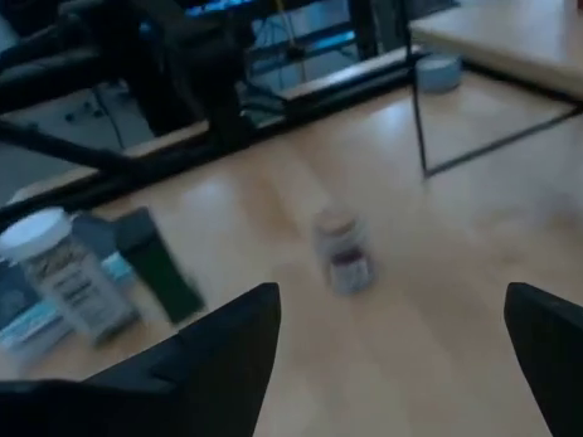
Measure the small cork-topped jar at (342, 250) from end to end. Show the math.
Real size ~ 6.7 cm
Edge pixels: (332, 206), (352, 292)
Size in the image = sqrt((352 - 332)**2 + (292 - 206)**2) = 88 px
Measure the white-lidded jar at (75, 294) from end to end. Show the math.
Real size ~ 10.9 cm
Edge pixels: (21, 219), (105, 336)
Size in the image = sqrt((105 - 21)**2 + (336 - 219)**2) = 144 px
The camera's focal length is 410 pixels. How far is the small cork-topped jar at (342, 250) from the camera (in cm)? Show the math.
Depth = focal length * real size / size in the image = 410 * 6.7 / 88 = 31.2 cm
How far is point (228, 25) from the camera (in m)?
0.540
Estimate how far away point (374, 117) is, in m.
0.569
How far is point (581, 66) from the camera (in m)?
0.207
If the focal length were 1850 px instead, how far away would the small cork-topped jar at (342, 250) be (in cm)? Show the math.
Depth = focal length * real size / size in the image = 1850 * 6.7 / 88 = 140.9 cm
